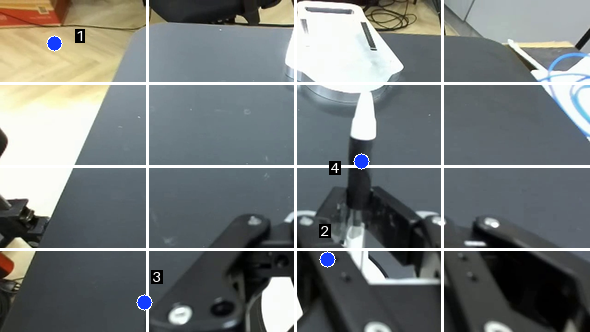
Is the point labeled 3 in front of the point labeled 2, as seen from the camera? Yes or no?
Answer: no
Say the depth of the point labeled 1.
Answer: ~68.1 inches
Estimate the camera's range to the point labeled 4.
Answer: ~5.8 inches
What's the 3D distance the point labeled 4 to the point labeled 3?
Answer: ~9.9 inches
